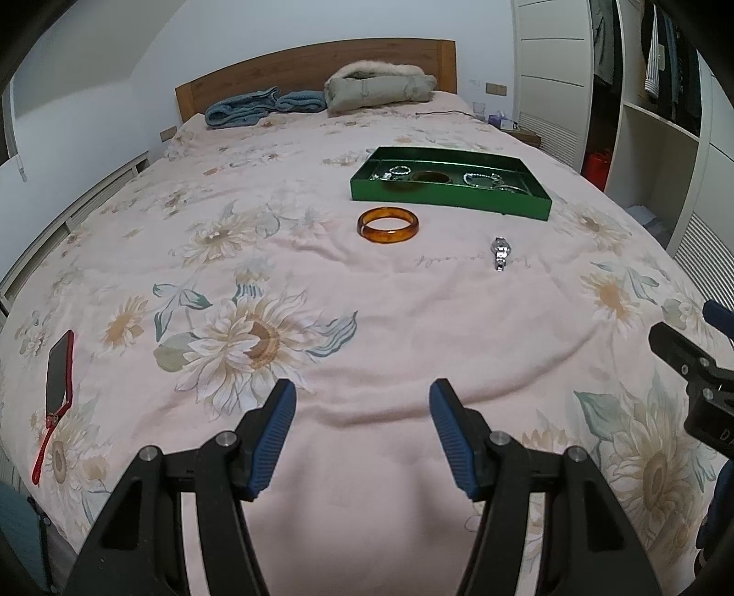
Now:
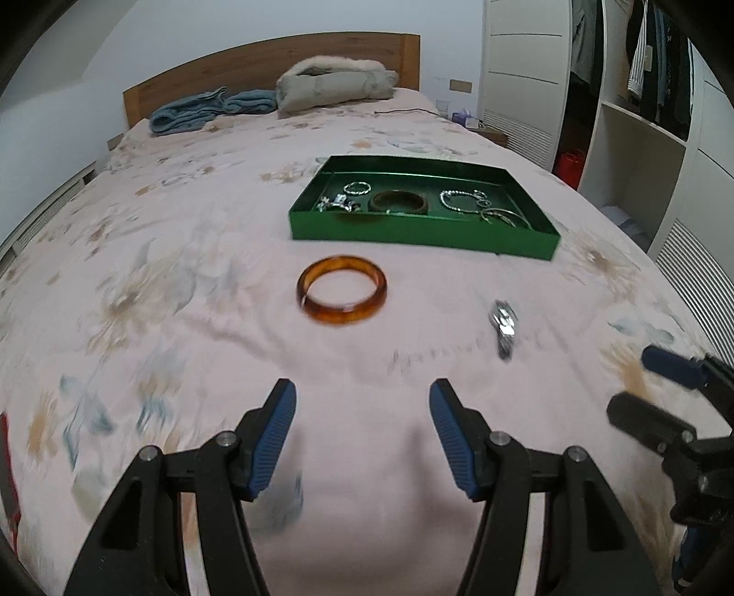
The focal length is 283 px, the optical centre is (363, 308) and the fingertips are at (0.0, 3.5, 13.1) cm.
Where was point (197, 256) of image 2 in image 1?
[280, 207]
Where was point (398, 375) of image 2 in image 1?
[423, 267]
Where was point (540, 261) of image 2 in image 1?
[538, 220]
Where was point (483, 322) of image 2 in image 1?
[486, 248]
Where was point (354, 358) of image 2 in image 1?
[395, 258]
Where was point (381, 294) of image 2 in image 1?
[414, 228]
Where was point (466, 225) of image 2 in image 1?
[480, 192]
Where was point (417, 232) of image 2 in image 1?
[443, 196]
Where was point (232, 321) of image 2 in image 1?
[311, 241]
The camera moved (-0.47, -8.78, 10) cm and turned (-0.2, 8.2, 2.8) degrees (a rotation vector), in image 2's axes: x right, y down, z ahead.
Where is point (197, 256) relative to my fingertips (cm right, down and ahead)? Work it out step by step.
In image 1: (280, 207)
Lens distortion: too large to triangulate
Depth by eye ≈ 27.6 cm
Right of the camera ≈ -18.7 cm
Down from the camera ≈ -5.9 cm
From the fingertips = (right, down, depth) - fingertips = (-18.7, -5.9, 27.6) - (0.0, 3.5, 13.1) = (-18.7, -9.4, 14.5) cm
Between the fingers? no
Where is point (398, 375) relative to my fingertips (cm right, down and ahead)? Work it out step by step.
In image 1: (423, 267)
Lens distortion: small
Without the rotation = (423, 267) rotated by (0.2, -8.2, -2.8) degrees = (380, 265)
Parallax in y = 265 - 375 = -110 px
Pixels from centre = 265 - 308 = -43 px
Depth = (focal length · move down - pixels from centre · move ahead) / parallax = (283 · (-8.78) - (-43) · 10) / (-110) = (-2484.74 - (-430)) / (-110) = -2054.74 / (-110) = 18.7 cm
Right of the camera = (x - centre x) · depth / focal length = (398 - 363) · 18.7 / 283 = 2.3 cm
Down from the camera = (y - centre y) · depth / focal length = (375 - 308) · 18.7 / 283 = 4.4 cm
From the fingertips = (right, down, depth) - fingertips = (2.3, 4.4, 18.7) - (0.0, 3.5, 13.1) = (2.3, 0.9, 5.6) cm
Between the fingers? no
